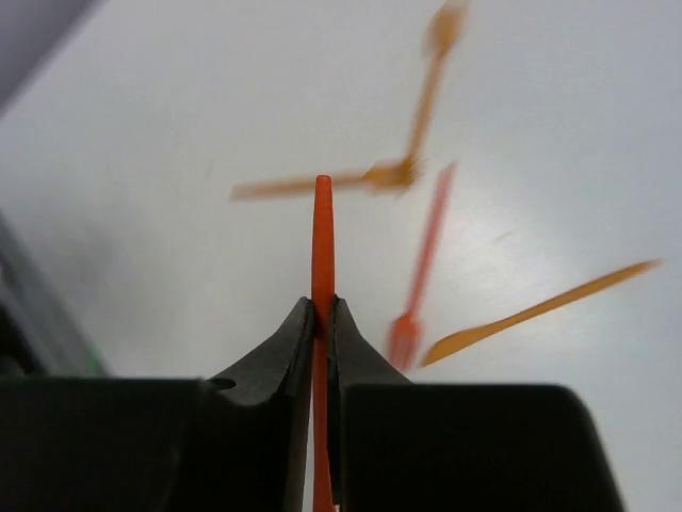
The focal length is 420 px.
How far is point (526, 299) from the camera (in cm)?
32.8
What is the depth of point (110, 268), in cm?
41.9
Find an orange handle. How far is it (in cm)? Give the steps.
Location: (538, 309)
Edge pixels: (427, 355), (648, 260)
Span in the image = √((648 − 427)² + (355 − 260)²) = 241 px
Actual span ≈ 18.2 cm
Depth = focal length × actual span ÷ span in the image = 420 × 18.2 ÷ 241 = 31.7 cm
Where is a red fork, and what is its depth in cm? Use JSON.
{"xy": [425, 251], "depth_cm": 34.9}
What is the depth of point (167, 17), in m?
0.44
